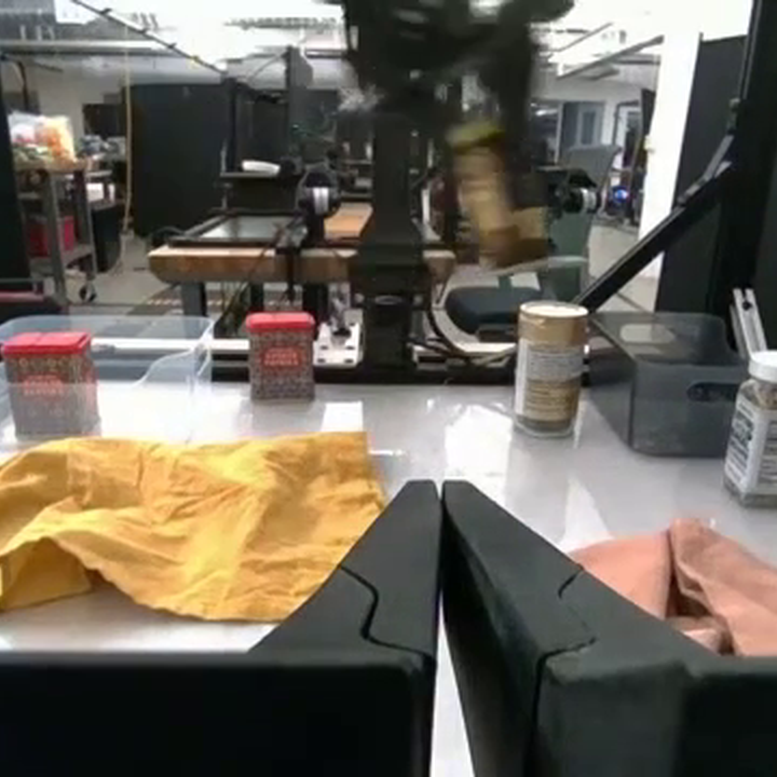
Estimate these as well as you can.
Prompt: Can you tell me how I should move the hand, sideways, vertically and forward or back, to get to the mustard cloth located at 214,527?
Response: Left 119 mm, down 181 mm, forward 301 mm

